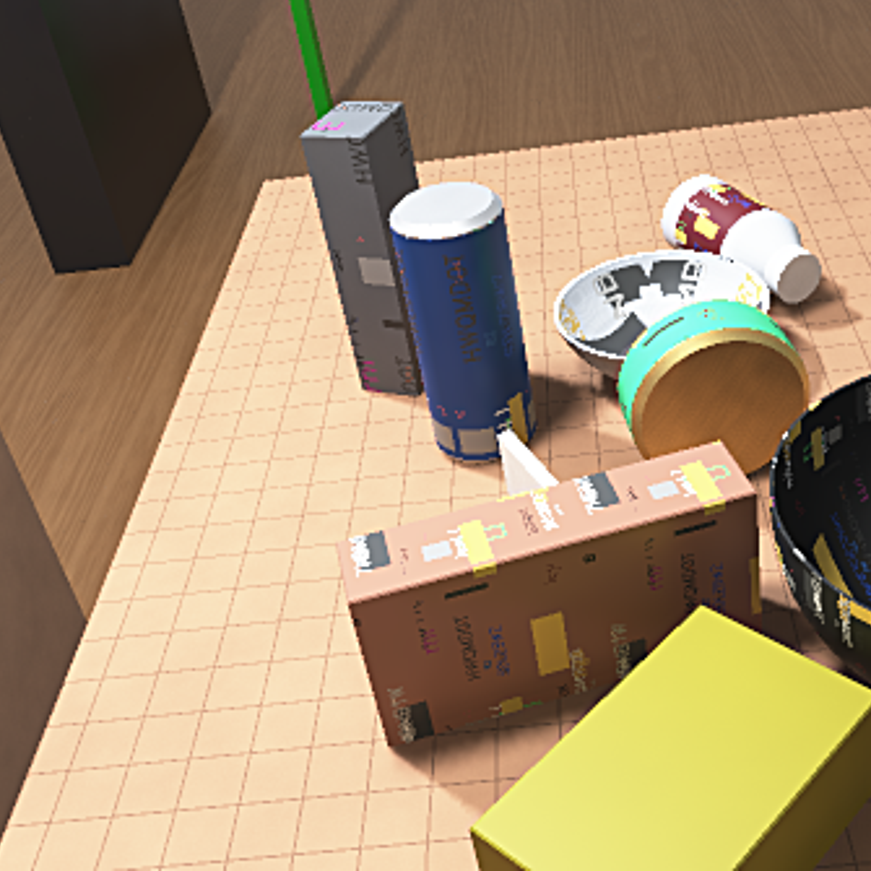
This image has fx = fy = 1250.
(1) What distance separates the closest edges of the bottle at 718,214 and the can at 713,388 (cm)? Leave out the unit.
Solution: 10.0
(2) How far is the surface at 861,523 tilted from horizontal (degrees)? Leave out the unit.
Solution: 49
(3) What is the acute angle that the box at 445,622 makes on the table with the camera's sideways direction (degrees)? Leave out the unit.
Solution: 11
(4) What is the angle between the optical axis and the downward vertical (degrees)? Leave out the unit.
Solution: 55
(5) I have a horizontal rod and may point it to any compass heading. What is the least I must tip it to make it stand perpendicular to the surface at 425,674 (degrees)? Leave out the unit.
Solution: 0
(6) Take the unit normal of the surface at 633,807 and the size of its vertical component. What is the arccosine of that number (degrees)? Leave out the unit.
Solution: 0
